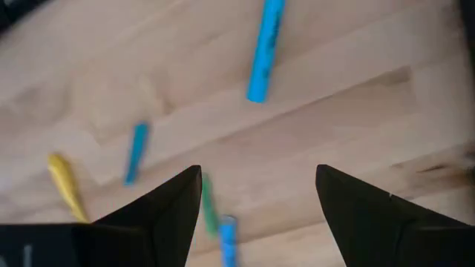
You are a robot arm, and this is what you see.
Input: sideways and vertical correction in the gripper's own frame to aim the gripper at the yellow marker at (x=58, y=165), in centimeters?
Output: left: 24.1 centimeters and down: 8.3 centimeters
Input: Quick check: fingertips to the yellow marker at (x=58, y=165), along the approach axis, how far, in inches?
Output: 6.8 inches
